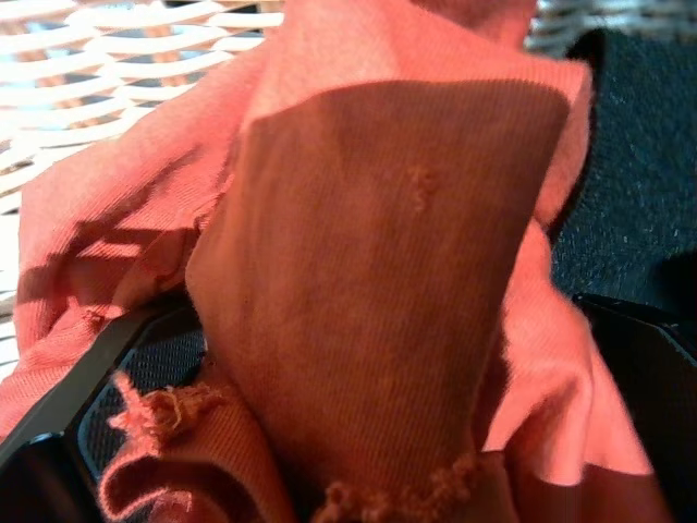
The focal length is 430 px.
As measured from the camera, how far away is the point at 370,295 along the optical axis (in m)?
0.071

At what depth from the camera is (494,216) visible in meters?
0.069

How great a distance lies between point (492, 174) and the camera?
0.069m

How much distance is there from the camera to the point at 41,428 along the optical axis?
0.063 m

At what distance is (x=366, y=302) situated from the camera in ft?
0.233

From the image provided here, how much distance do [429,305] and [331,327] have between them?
0.055 ft

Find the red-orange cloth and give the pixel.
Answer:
[382,274]

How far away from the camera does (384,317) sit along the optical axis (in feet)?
0.229

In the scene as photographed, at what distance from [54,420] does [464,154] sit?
0.077 metres

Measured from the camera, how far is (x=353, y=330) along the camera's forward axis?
0.071 metres

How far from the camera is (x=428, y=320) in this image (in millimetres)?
69

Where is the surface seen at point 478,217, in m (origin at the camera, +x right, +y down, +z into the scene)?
(0.021, -0.008, 0.069)

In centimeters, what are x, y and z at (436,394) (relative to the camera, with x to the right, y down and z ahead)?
(1.4, 2.1, 6.9)

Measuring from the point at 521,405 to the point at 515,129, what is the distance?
4.6cm

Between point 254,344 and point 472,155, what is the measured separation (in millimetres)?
50
